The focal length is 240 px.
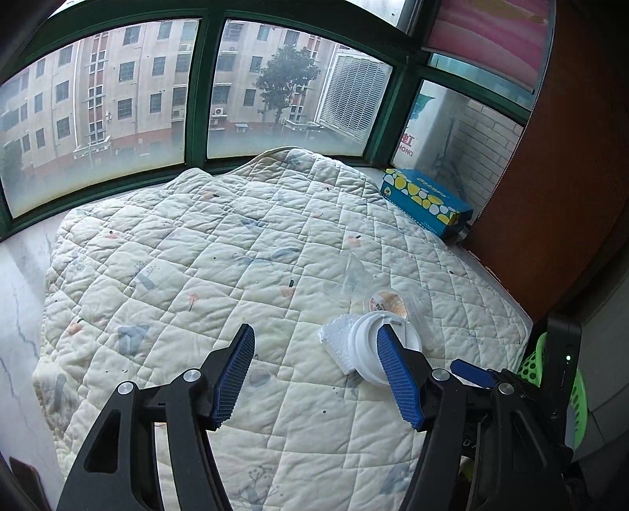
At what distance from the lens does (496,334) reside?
0.343m

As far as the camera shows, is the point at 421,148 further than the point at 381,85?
Yes

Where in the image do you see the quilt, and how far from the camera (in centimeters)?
(197, 256), 32.9 centimeters

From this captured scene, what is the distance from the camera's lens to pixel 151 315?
0.794 ft

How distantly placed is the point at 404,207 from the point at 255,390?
0.541 meters

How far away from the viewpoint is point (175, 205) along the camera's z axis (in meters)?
0.398

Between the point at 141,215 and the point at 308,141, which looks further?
the point at 308,141

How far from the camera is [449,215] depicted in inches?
18.74

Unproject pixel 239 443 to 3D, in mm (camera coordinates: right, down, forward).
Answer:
(-70, 165, 175)

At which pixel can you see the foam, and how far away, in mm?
[334, 342], 254 mm

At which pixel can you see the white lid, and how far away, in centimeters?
[366, 350], 23.1 centimeters

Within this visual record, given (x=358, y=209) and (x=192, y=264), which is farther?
(x=358, y=209)

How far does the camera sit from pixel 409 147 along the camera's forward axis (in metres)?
0.937

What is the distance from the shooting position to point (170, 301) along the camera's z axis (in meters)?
0.263

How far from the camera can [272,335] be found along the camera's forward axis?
27.1 cm

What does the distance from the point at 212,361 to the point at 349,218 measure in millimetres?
445

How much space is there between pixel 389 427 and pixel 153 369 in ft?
0.862

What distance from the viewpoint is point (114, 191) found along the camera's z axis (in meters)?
0.396

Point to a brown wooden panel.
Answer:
(550, 177)

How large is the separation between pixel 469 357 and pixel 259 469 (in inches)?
12.78

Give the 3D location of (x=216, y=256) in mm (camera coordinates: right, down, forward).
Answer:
(-144, -16, 337)
